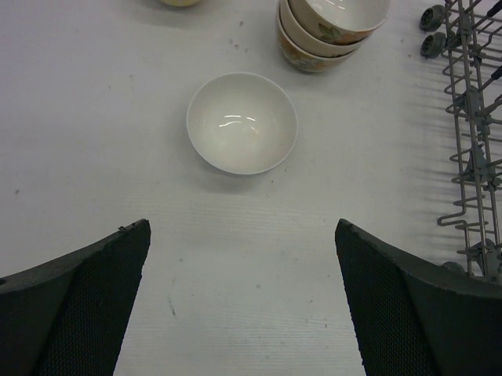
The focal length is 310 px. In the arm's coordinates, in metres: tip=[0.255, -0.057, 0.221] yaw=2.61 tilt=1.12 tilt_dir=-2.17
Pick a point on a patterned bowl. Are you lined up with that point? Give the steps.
Patterned bowl: pixel (306, 62)
Going straight down, the gripper lands at: (218, 260)
Gap right in the image ≈ 0.096 m
Gap up in the image ≈ 0.236 m
Image right, in the arm's axes = (cos(yaw), sin(yaw)) = (cos(2.61), sin(2.61)) = (-0.862, 0.507)
Image up, in the arm's axes = (-sin(yaw), cos(yaw)) = (-0.507, -0.862)
Move = gap right × image right + gap up × image up = 0.096 × (-0.862, 0.507) + 0.236 × (-0.507, -0.862) = (-0.202, -0.155) m
Goal = tip + move = (0.255, -0.057) + (-0.202, -0.155) = (0.053, -0.212) m
Distance to move = √((-0.202)² + (-0.155)²) = 0.255 m
Lined up (within 0.02 m)? 0.255 ≥ 0.02, so no
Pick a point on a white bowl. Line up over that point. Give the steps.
White bowl: pixel (241, 117)
Going straight down, the gripper lands at: (218, 260)
Gap right in the image ≈ 0.022 m
Gap up in the image ≈ 0.175 m
Image right, in the arm's axes = (cos(yaw), sin(yaw)) = (cos(2.61), sin(2.61)) = (-0.862, 0.507)
Image up, in the arm's axes = (-sin(yaw), cos(yaw)) = (-0.507, -0.862)
Move = gap right × image right + gap up × image up = 0.022 × (-0.862, 0.507) + 0.175 × (-0.507, -0.862) = (-0.108, -0.140) m
Goal = tip + move = (0.255, -0.057) + (-0.108, -0.140) = (0.147, -0.197) m
Distance to move = √((-0.108)² + (-0.140)²) = 0.177 m
Lined up to begin with (within 0.02 m)? 0.177 ≥ 0.02, so no
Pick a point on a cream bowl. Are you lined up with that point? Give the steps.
Cream bowl: pixel (366, 16)
Going straight down, the gripper lands at: (218, 260)
Gap right in the image ≈ 0.157 m
Gap up in the image ≈ 0.274 m
Image right, in the arm's axes = (cos(yaw), sin(yaw)) = (cos(2.61), sin(2.61)) = (-0.862, 0.507)
Image up, in the arm's axes = (-sin(yaw), cos(yaw)) = (-0.507, -0.862)
Move = gap right × image right + gap up × image up = 0.157 × (-0.862, 0.507) + 0.274 × (-0.507, -0.862) = (-0.274, -0.157) m
Goal = tip + move = (0.255, -0.057) + (-0.274, -0.157) = (-0.019, -0.214) m
Distance to move = √((-0.274)² + (-0.157)²) = 0.316 m
Lined up (within 0.02 m)? 0.316 ≥ 0.02, so no
